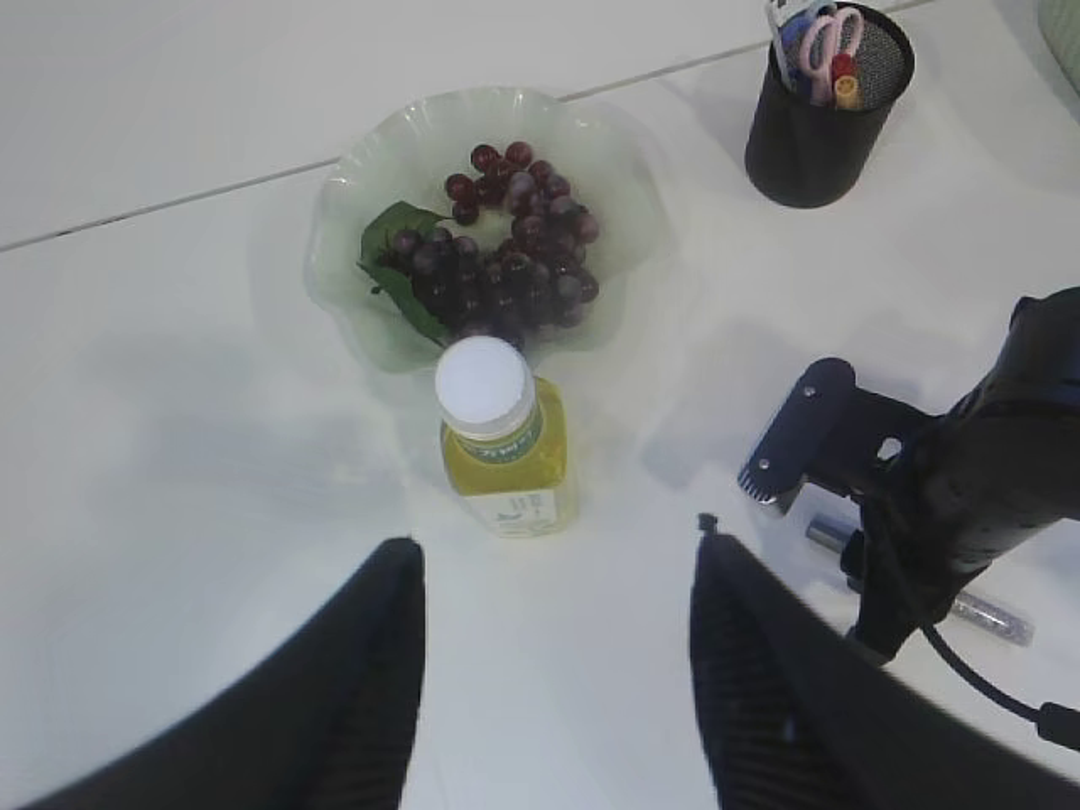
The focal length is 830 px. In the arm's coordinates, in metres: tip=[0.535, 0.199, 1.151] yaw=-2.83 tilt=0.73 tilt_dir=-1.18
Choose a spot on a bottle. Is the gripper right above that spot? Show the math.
Bottle: at (503, 421)
Spot straight below the gripper: (592, 671)
Error right in the picture ≈ -0.031 m
Error up in the picture ≈ 0.089 m
Picture right, in the arm's axes = (cos(yaw), sin(yaw)) = (cos(-2.83), sin(-2.83)) = (-0.952, -0.307)
Picture up, in the arm's axes = (-sin(yaw), cos(yaw)) = (0.307, -0.952)
Move = error right × picture right + error up × picture up = -0.031 × (-0.952, -0.307) + 0.089 × (0.307, -0.952) = (0.057, -0.075) m
Goal = tip + move = (0.535, 0.199) + (0.057, -0.075) = (0.592, 0.124) m
Length of the move = √(0.057² + (-0.075)²) = 0.094 m
Lined up (within 0.02 m)? 0.094 ≥ 0.02, so no
